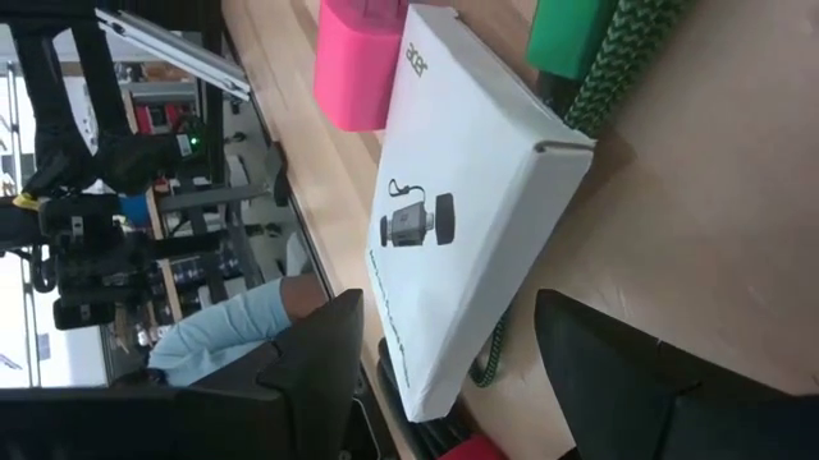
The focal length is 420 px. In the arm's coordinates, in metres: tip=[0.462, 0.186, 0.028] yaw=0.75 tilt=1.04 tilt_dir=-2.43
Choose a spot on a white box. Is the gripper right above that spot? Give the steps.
White box: pixel (467, 230)
Where the gripper would land: (457, 301)
Gap right in the picture ≈ 0.003 m
Gap up in the picture ≈ 0.021 m
Picture right, in the arm's axes = (cos(yaw), sin(yaw)) = (cos(0.75), sin(0.75)) = (0.732, 0.682)
Picture up, in the arm's axes = (-sin(yaw), cos(yaw)) = (-0.682, 0.732)
Move = gap right × picture right + gap up × picture up = 0.003 × (0.732, 0.682) + 0.021 × (-0.682, 0.732) = (-0.012, 0.017) m
Target = tip + move = (0.462, 0.186) + (-0.012, 0.017) = (0.450, 0.203) m
Length of the move = √((-0.012)² + 0.017²) = 0.021 m
Lined up (within 0.02 m)? 0.021 ≥ 0.02, so no
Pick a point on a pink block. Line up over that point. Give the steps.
Pink block: pixel (373, 58)
Where the gripper would land: (457, 301)
Gap right in the picture ≈ -0.057 m
Gap up in the picture ≈ 0.064 m
Picture right, in the arm's axes = (cos(yaw), sin(yaw)) = (cos(0.75), sin(0.75)) = (0.732, 0.682)
Picture up, in the arm's axes = (-sin(yaw), cos(yaw)) = (-0.682, 0.732)
Move = gap right × picture right + gap up × picture up = -0.057 × (0.732, 0.682) + 0.064 × (-0.682, 0.732) = (-0.085, 0.008) m
Target = tip + move = (0.462, 0.186) + (-0.085, 0.008) = (0.377, 0.194) m
Length of the move = √((-0.085)² + 0.008²) = 0.085 m
Lined up before moving (within 0.02 m)? 0.085 ≥ 0.02, so no
